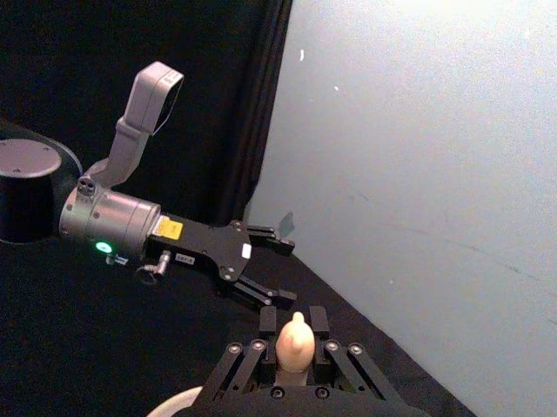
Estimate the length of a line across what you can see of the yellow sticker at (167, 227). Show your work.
Actual span ≈ 2.2 cm
Edges: (158, 224), (180, 232)
Span in pixels = √((180 - 158)² + (232 - 224)²) = 23 px
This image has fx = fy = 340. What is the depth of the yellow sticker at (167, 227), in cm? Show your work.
Depth = focal length × actual span / span in pixels = 340 × 2.2 / 23 = 32.5 cm
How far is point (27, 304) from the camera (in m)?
0.385
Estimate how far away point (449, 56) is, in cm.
49.1
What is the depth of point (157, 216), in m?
0.335
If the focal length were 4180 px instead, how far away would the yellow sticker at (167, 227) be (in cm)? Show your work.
Depth = focal length × actual span / span in pixels = 4180 × 2.2 / 23 = 399.8 cm
